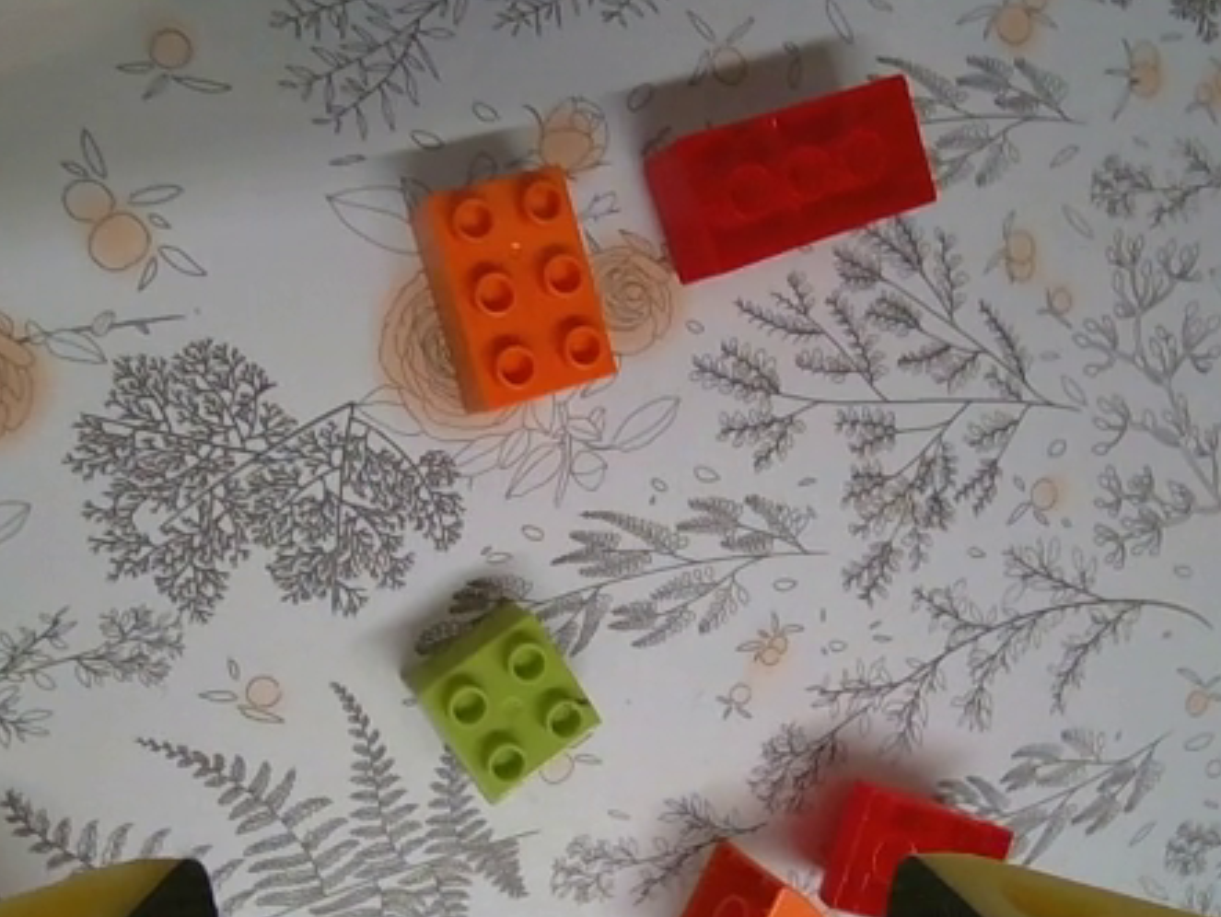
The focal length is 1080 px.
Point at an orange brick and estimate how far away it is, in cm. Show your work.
Pixel: (512, 288)
Edges: (483, 183), (545, 395)
Apparent span = sqrt((545 - 483)^2 + (395 - 183)^2) = 221 px
True span: about 4.7 cm
Distance from the camera = focal length * true span / apparent span = 1080 * 4.7 / 221 = 23.0 cm
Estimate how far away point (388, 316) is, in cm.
24.5
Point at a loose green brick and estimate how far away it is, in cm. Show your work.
Pixel: (504, 702)
Edges: (459, 630), (546, 761)
Apparent span = sqrt((546 - 459)^2 + (761 - 630)^2) = 157 px
True span: about 3.5 cm
Distance from the camera = focal length * true span / apparent span = 1080 * 3.5 / 157 = 24.1 cm
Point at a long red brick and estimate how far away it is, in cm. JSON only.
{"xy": [788, 175], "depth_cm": 24.8}
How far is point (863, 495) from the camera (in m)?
0.29
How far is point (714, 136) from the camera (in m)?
0.24
